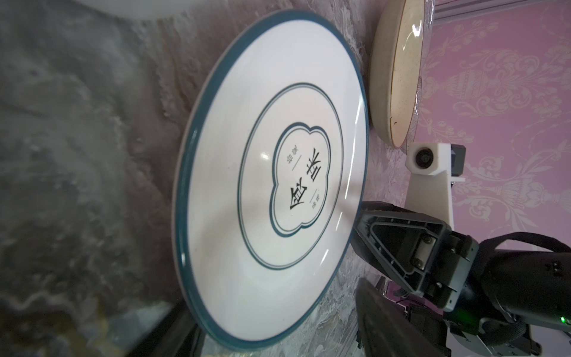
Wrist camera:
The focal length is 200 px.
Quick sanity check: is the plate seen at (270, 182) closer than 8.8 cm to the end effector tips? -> Yep
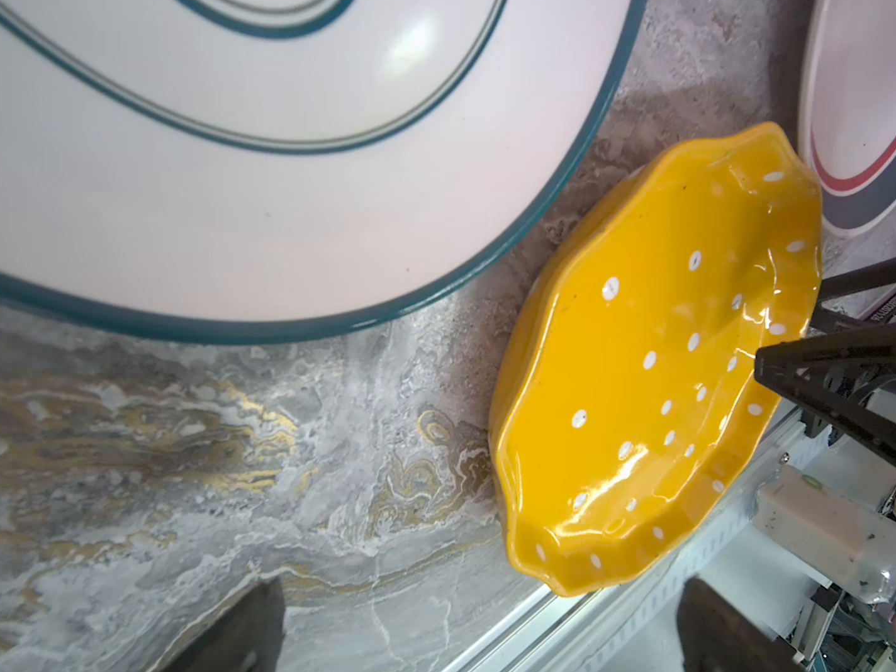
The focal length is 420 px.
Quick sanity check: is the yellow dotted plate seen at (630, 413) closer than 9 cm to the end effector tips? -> Nope
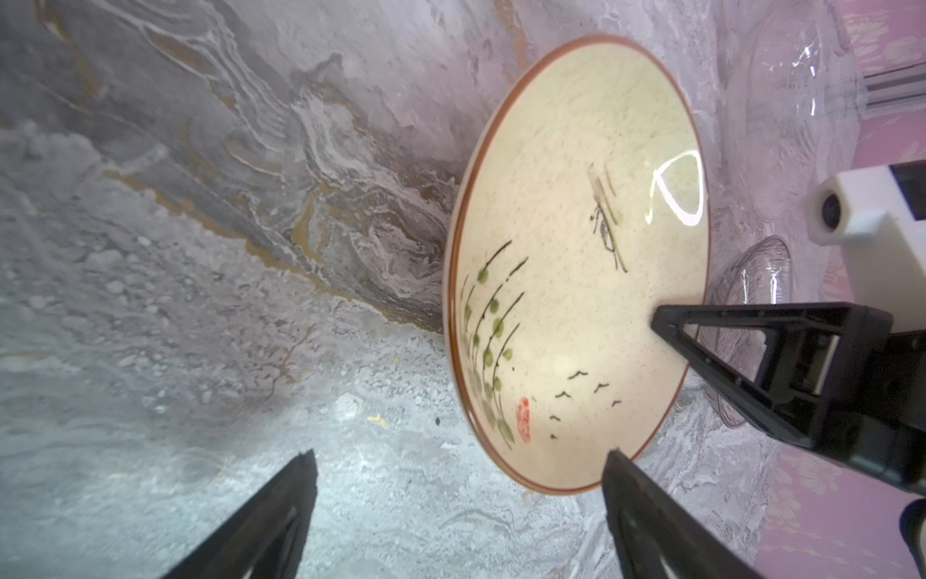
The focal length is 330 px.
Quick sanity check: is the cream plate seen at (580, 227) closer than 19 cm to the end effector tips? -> Yep
